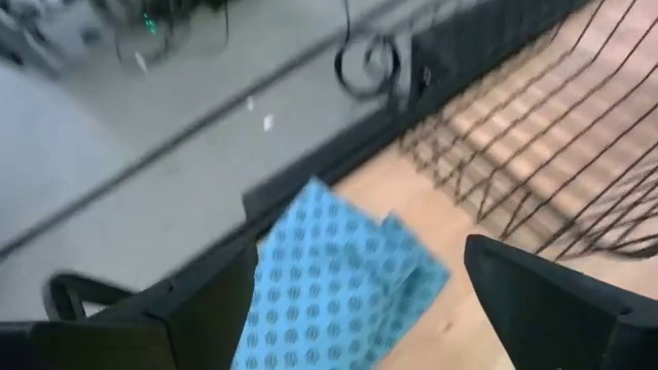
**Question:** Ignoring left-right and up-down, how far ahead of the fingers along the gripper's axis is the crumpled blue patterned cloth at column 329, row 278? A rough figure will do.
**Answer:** 11cm.

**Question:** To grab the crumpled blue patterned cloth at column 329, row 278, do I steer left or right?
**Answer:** Left.

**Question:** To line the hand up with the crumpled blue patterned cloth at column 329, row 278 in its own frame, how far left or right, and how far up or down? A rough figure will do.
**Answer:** 1cm to the left, 9cm down.

